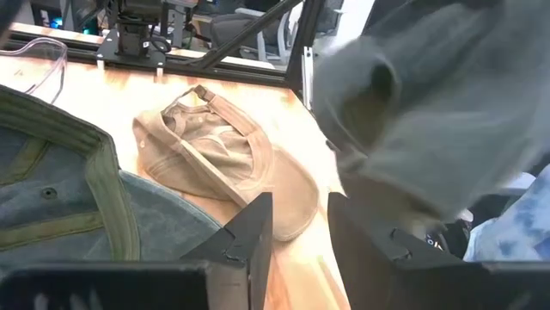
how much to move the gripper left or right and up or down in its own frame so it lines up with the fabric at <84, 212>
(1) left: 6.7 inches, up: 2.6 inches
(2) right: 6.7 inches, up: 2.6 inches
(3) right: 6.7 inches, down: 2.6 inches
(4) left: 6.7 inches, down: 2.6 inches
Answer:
4
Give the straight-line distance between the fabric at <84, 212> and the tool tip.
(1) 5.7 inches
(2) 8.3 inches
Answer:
2
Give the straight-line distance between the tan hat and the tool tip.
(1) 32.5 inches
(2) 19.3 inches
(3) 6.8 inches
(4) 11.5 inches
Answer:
4
